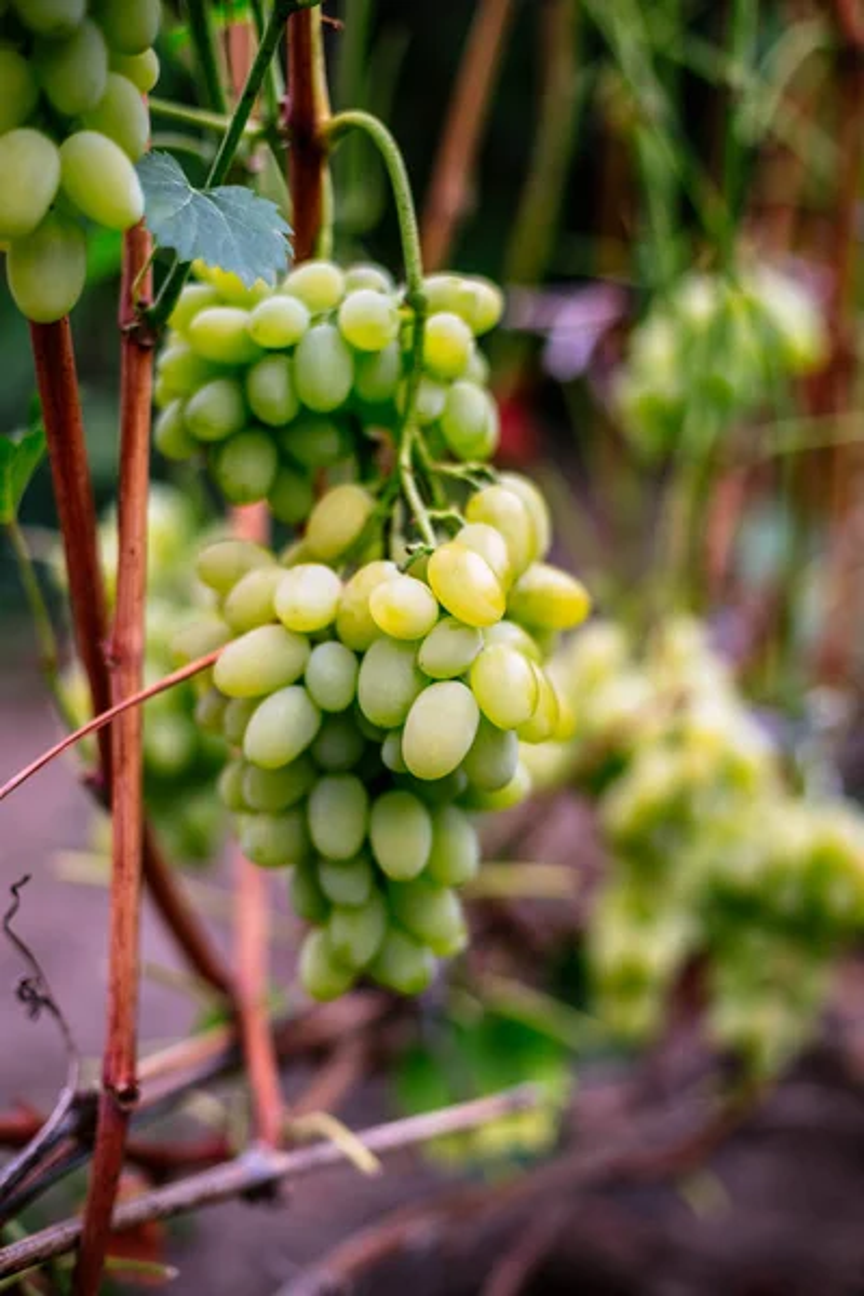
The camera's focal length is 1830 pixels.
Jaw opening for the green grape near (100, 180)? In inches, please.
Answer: approx. 0.6 inches
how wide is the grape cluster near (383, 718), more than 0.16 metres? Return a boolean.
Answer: false
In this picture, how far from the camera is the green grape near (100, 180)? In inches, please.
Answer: approx. 16.0 inches
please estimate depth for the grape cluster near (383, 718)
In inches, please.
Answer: approx. 18.1 inches
